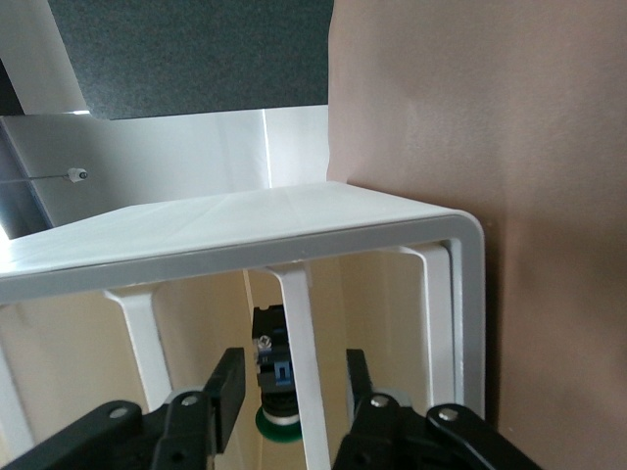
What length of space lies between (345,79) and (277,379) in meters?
0.353

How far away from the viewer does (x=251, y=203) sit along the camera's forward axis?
0.318m

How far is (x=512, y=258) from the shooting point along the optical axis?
16.4cm

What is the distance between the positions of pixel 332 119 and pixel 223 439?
481 millimetres

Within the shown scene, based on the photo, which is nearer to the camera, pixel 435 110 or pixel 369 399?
pixel 369 399

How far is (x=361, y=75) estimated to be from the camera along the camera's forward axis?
0.370 m

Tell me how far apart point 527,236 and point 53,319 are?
0.746 ft

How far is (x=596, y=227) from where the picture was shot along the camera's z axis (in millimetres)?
119

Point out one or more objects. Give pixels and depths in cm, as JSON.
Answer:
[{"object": "button", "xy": [273, 377], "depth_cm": 21.2}]

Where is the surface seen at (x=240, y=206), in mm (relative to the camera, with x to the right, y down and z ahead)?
(-62, -27, 310)

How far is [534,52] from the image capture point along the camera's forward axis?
13.8 centimetres

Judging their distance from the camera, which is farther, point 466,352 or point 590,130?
point 466,352

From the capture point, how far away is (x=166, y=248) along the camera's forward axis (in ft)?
0.544

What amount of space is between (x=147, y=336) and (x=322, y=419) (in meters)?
0.089

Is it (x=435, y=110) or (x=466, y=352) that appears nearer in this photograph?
(x=466, y=352)

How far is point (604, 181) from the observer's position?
0.114m

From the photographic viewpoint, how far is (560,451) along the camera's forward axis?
0.146m

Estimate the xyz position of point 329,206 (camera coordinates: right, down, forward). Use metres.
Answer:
(0.008, -0.020, 0.228)
